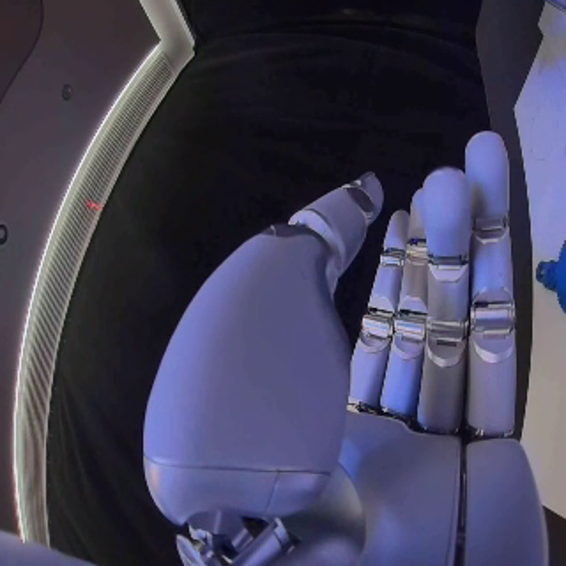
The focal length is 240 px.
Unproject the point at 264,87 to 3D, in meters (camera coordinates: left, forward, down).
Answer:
(0.100, 0.858, -0.627)

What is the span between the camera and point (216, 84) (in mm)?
988

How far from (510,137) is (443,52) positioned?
2.409ft

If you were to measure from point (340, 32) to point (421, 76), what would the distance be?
423 mm

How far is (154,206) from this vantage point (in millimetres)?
914

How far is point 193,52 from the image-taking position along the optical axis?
119.4cm

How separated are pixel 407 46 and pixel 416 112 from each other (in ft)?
1.07

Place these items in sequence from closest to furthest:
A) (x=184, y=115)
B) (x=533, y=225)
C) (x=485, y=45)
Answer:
1. (x=533, y=225)
2. (x=485, y=45)
3. (x=184, y=115)

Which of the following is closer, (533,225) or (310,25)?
(533,225)

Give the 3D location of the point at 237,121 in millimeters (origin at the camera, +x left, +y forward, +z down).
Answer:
(192, 858, -496)

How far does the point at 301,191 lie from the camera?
2.242 ft

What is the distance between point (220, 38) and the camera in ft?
3.70

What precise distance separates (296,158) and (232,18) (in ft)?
3.10

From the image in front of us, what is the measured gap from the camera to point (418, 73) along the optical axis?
2.102 feet

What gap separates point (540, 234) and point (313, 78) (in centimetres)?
87.4

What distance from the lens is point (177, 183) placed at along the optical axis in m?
0.89

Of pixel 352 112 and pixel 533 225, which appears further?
pixel 352 112

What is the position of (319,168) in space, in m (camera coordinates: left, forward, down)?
(-0.102, 0.680, -0.272)

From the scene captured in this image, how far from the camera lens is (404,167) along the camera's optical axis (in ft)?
1.93

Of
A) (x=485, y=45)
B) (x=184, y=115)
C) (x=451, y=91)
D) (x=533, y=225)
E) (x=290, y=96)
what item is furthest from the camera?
(x=184, y=115)

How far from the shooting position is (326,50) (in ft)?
2.64

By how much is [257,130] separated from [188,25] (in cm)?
96.9

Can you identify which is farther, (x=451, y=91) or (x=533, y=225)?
(x=451, y=91)
